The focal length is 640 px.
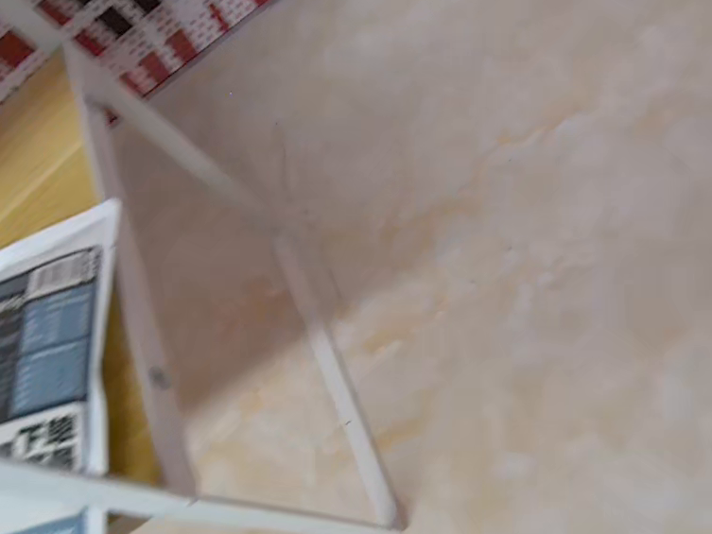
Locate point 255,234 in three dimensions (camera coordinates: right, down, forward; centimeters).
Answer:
(-6.6, -1.7, 44.2)

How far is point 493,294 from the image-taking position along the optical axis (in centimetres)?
33.6

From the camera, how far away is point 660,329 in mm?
286

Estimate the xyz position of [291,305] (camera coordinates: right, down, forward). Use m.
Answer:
(-0.039, 0.025, 0.402)

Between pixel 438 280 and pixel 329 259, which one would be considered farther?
pixel 329 259

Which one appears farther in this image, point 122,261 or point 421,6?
point 421,6

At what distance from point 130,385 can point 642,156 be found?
10.36 inches

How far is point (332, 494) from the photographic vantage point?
336 mm

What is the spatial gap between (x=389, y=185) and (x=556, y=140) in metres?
0.101

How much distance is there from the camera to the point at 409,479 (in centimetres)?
31.8

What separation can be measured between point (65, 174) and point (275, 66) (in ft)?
0.845

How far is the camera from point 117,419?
0.199m

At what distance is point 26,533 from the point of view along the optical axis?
18.7 centimetres

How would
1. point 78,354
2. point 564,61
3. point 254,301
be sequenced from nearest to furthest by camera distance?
1. point 78,354
2. point 564,61
3. point 254,301

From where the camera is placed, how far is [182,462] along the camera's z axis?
0.632 feet

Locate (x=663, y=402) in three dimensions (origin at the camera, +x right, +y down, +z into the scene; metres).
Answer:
(0.139, 0.057, 0.272)

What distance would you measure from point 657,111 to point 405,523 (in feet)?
0.770

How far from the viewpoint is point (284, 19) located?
511 mm

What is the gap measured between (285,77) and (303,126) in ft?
0.160

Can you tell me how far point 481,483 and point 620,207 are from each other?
0.481ft

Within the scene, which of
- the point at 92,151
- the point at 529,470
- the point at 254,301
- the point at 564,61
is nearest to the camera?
the point at 92,151

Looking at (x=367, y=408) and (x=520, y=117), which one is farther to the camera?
(x=520, y=117)

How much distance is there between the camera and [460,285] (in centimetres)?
34.8
